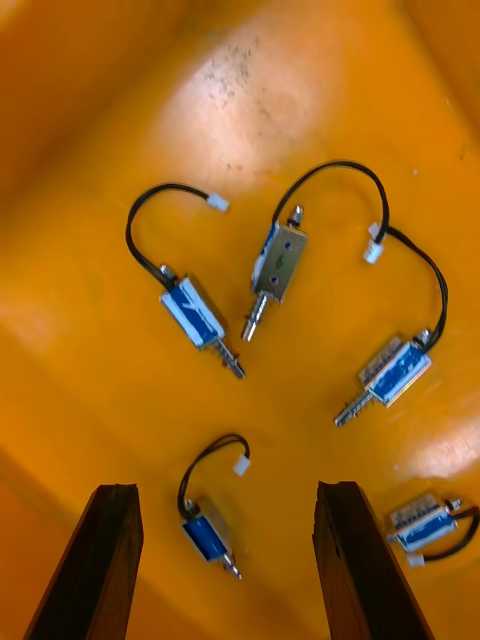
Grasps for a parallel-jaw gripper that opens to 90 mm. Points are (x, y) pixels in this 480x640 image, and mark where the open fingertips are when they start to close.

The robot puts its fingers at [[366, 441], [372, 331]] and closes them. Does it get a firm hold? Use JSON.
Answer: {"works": false, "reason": "slips"}

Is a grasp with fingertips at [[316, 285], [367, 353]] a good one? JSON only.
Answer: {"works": false, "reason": "misses"}

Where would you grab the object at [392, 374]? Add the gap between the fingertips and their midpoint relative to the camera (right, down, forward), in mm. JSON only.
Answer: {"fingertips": [[363, 336], [433, 376]], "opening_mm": 41, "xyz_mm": [79, 22, 184]}

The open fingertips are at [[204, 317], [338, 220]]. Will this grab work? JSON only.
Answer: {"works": false, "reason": "blocked"}

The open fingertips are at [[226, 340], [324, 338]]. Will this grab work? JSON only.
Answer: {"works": false, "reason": "blocked"}

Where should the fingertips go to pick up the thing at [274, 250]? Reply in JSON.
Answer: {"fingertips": [[227, 268], [306, 296]]}

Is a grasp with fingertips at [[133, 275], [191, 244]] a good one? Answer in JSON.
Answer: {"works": true}

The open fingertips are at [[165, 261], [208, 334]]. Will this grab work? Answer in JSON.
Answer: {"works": false, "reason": "too_narrow"}

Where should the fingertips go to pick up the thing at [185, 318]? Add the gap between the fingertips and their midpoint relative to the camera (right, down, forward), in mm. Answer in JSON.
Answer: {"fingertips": [[153, 321], [222, 274]], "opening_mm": 38, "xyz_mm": [-19, -5, 177]}

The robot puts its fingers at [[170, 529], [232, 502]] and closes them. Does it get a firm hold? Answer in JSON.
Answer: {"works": true}

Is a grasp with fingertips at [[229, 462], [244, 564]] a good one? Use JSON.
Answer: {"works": false, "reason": "slips"}

